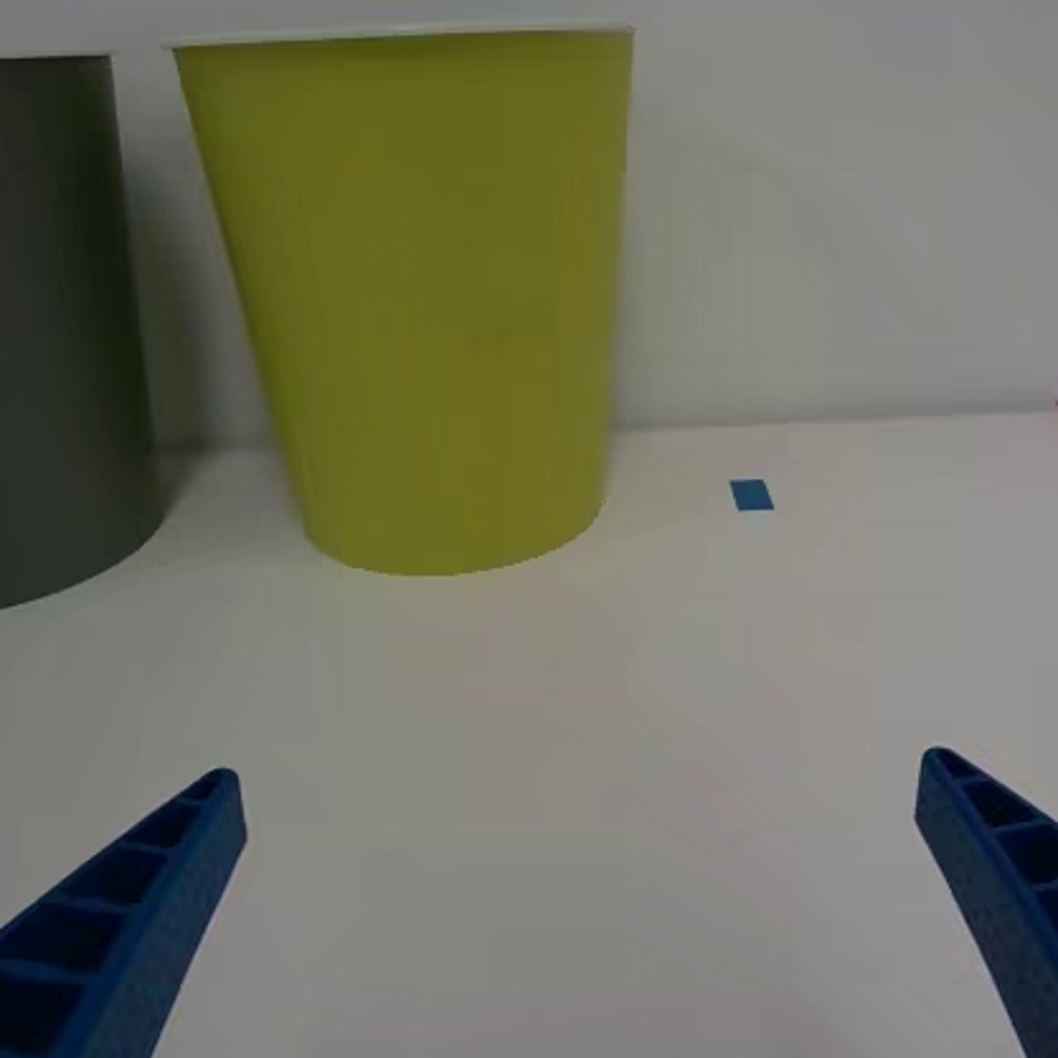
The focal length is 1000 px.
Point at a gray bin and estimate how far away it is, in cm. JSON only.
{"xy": [64, 422], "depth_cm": 43.6}
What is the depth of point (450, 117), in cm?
36.6
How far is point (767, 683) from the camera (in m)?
0.378
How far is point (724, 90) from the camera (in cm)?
54.4
